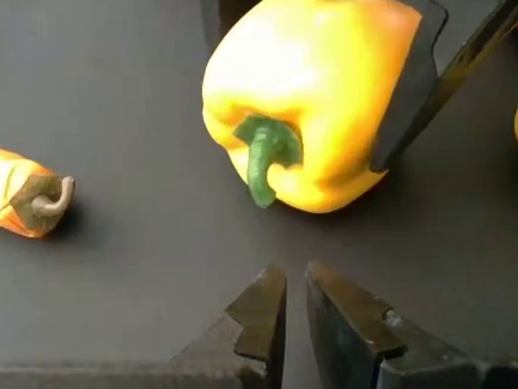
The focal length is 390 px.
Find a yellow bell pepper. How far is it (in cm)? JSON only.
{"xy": [308, 60], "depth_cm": 11.7}
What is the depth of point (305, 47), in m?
0.12
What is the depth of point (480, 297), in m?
0.14
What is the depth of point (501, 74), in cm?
19.2
